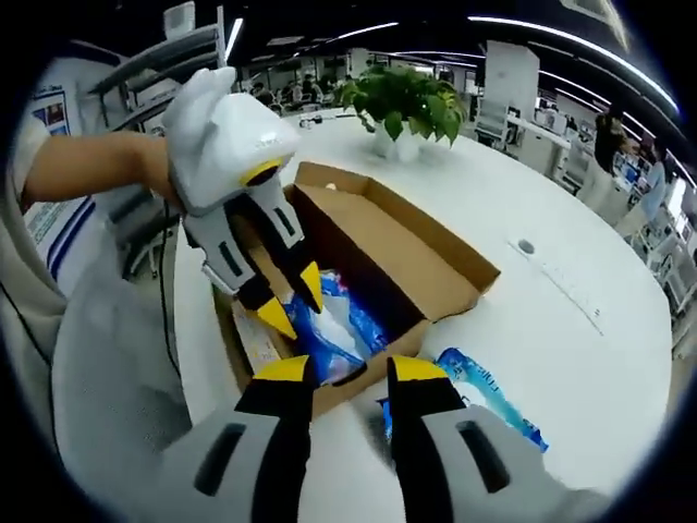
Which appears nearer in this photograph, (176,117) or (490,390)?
(176,117)

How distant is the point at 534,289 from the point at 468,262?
0.470 feet

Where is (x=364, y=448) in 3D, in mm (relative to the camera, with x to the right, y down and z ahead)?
(14, 185, 165)

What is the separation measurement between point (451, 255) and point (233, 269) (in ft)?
0.909

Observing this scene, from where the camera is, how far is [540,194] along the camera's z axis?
50.8cm

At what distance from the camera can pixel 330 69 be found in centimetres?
447.1

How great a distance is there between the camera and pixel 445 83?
0.441 meters

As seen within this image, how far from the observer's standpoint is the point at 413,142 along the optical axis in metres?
0.598

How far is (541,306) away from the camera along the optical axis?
0.257 metres

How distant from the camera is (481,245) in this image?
0.358 metres

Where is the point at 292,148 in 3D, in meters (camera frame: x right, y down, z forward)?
(-0.032, -0.061, 0.116)

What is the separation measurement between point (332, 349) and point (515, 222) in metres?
0.463

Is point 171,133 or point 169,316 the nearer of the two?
point 171,133

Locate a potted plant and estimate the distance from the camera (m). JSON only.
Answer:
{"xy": [408, 98], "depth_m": 0.463}

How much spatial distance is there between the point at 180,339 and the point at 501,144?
3506mm

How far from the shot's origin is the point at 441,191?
49.3 cm

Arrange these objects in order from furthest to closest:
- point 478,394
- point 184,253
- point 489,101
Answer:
point 489,101 → point 184,253 → point 478,394

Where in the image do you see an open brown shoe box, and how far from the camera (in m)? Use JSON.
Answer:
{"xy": [419, 245], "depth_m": 0.325}

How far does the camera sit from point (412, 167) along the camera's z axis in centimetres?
59.2

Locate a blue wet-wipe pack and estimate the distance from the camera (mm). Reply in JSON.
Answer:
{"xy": [485, 394], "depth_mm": 161}
